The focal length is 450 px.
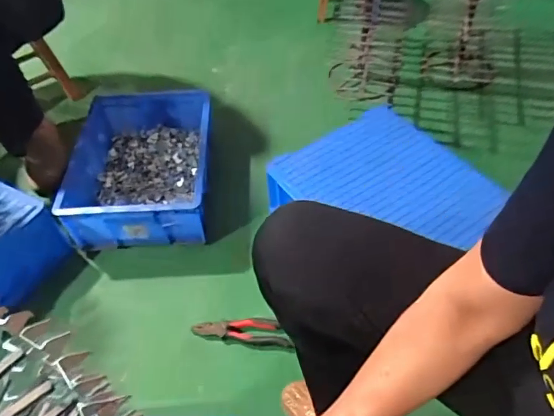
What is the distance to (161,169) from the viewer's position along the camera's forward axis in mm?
1105

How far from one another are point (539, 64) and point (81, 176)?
1.290 m

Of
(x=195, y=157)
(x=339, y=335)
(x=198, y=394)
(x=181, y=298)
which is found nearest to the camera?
(x=339, y=335)

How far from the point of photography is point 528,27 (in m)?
1.399

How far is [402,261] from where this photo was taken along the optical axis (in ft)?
1.724

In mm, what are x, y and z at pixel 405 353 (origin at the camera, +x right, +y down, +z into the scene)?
(123, 139, 427)

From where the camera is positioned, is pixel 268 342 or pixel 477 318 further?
pixel 268 342

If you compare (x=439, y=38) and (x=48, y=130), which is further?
(x=439, y=38)

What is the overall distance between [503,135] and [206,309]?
872 millimetres

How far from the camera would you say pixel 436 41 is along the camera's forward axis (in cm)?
133.6

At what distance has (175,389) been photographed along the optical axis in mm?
818

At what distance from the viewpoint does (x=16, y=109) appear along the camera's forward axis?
1.044 metres

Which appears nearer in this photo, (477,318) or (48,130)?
(477,318)

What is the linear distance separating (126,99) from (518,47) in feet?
3.792

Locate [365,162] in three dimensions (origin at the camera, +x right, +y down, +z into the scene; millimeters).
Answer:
(185, -94, 925)

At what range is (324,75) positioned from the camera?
1.220 m

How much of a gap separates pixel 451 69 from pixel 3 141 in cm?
115.8

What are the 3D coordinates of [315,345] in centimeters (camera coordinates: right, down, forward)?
(4.6, 16.4, 53.1)

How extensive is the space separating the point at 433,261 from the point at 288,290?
17.3 centimetres

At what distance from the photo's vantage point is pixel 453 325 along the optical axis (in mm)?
412

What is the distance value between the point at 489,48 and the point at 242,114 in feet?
2.412

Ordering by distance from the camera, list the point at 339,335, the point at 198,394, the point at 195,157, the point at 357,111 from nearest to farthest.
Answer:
the point at 339,335 < the point at 198,394 < the point at 195,157 < the point at 357,111

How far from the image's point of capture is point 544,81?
1.229 m
